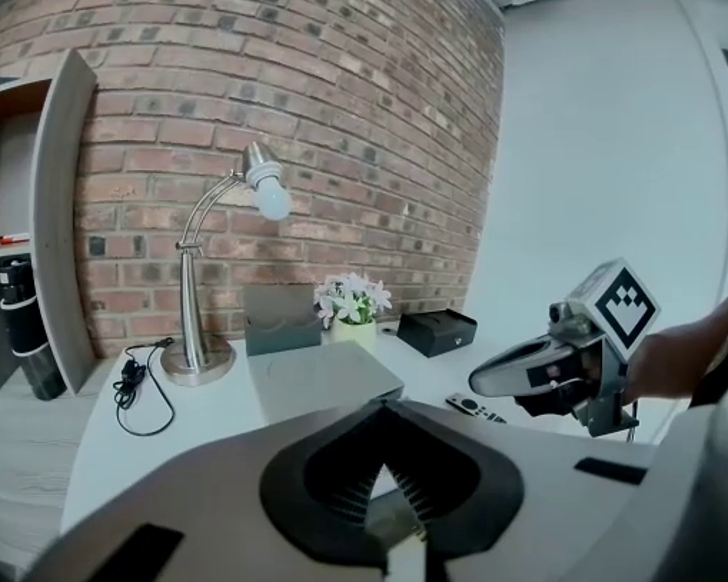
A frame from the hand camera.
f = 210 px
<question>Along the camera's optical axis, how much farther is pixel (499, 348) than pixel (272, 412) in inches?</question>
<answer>16.8</answer>
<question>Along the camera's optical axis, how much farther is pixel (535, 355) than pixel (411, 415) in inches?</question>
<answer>3.1</answer>
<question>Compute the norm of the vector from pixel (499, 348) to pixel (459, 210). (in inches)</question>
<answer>22.9</answer>
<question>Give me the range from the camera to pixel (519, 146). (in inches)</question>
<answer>30.4</answer>
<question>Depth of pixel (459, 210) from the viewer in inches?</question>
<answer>32.9</answer>
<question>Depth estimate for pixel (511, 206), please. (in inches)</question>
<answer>33.4</answer>
